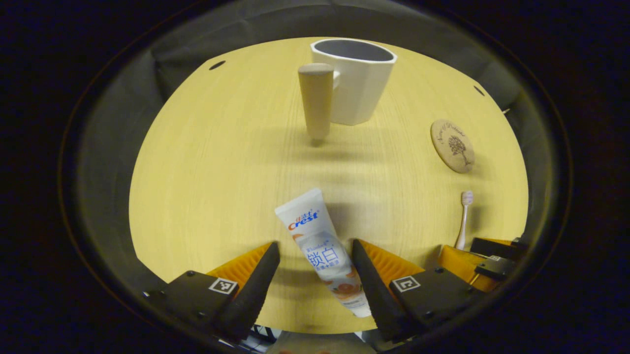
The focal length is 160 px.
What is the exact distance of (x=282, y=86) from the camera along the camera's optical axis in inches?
8.05

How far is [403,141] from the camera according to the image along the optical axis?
0.170 metres

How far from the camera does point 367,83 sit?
0.352 ft

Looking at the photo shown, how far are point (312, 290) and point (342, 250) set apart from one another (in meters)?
0.069

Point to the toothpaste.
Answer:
[322, 248]

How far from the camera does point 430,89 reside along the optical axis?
20.7 centimetres

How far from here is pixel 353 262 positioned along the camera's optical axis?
0.127m

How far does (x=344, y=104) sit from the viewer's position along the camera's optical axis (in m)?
0.144

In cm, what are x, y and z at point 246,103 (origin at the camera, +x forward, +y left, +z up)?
(19.9, 10.4, 13.5)

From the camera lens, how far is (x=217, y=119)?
194 millimetres

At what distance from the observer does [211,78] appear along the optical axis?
233 mm

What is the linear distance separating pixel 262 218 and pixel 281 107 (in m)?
0.163

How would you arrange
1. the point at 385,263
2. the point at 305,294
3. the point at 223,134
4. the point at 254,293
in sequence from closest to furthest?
the point at 254,293
the point at 385,263
the point at 305,294
the point at 223,134

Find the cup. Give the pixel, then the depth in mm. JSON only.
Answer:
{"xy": [358, 81], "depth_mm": 106}

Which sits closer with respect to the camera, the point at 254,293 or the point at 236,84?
the point at 254,293

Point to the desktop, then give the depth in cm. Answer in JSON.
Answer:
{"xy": [221, 162], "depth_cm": 17.2}

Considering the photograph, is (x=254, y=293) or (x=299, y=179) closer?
(x=254, y=293)

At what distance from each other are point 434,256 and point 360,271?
0.116 m

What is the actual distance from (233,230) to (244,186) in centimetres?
5.8

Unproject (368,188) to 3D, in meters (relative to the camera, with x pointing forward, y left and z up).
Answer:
(0.156, -0.056, -0.009)
